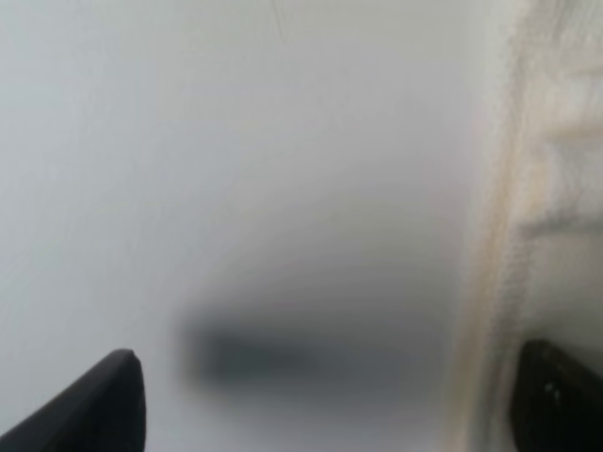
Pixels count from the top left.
Query: More than 20 cm between the camera and the surface at (x=494, y=119)?
(A) No (B) Yes
Result: (A) No
Query: More than 20 cm between the camera and the surface at (x=182, y=317)?
(A) No (B) Yes
Result: (A) No
Query: More than 6 cm between the camera and the surface at (x=158, y=53)?
(A) Yes (B) No
Result: (A) Yes
